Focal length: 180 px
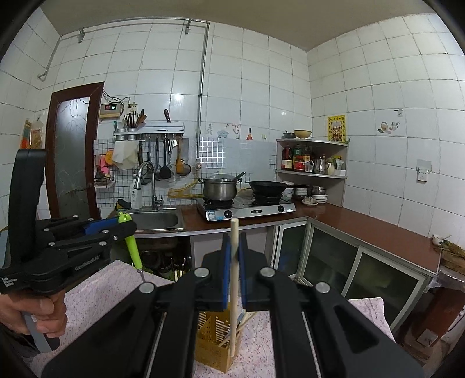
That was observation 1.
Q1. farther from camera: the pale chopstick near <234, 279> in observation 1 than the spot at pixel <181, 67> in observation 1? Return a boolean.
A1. False

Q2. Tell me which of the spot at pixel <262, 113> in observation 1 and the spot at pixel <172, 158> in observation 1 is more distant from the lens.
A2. spot at pixel <262, 113> in observation 1

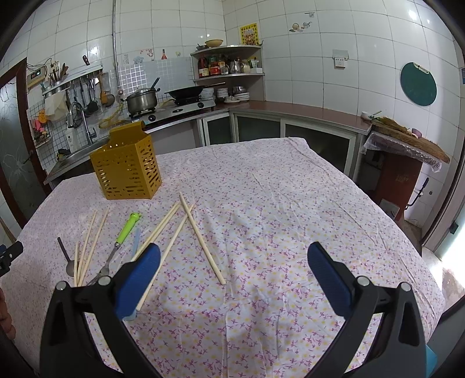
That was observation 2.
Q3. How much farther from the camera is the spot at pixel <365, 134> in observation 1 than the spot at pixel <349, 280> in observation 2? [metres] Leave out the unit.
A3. 1.21

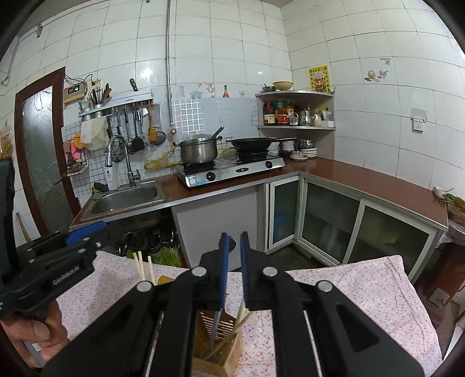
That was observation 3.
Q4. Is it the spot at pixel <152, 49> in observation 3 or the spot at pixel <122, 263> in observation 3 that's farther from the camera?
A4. spot at pixel <152, 49> in observation 3

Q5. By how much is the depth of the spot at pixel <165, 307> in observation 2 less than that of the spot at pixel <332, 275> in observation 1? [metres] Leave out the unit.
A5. 0.94

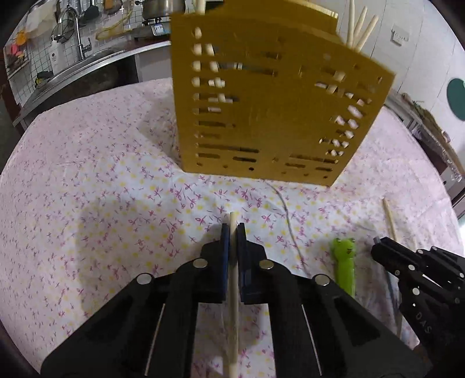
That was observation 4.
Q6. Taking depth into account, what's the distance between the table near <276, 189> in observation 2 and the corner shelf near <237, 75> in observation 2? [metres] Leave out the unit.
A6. 1.62

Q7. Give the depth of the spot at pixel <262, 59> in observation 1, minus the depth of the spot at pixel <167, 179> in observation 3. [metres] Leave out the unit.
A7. 0.28

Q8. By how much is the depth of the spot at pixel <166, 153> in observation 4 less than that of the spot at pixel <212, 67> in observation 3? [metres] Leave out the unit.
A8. 1.12

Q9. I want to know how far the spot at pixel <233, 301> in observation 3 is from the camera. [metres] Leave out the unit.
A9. 0.35

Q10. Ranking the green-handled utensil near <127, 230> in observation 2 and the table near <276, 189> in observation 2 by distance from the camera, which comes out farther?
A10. table

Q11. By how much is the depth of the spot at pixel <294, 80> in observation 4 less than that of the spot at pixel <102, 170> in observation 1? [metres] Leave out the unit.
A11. 1.05

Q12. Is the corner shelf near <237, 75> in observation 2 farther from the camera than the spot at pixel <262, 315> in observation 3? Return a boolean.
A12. True

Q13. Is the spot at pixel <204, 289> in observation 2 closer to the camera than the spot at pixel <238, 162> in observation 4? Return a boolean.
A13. False

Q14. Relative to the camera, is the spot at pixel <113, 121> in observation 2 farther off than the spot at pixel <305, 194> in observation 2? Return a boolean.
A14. True

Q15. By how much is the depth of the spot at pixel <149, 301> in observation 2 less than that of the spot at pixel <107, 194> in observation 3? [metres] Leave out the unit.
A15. 0.87

